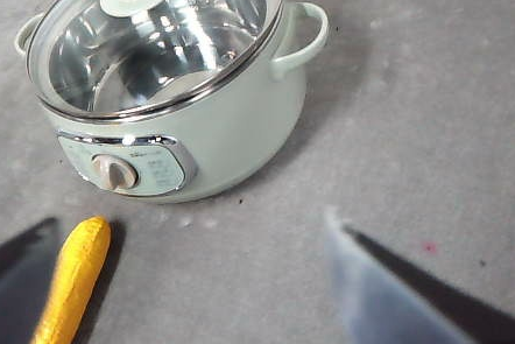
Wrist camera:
**A hand reaching in from which edge of the photo is more likely to knock the pot at (166, 60), right or left?
1: right
2: left**
2

**If this image were displayed normally, would the lid show up on the right or left half?
1: left
2: right**
1

**For someone behind the camera facing the same way, is the yellow corn on their left-hand side?
1: no
2: yes**
2

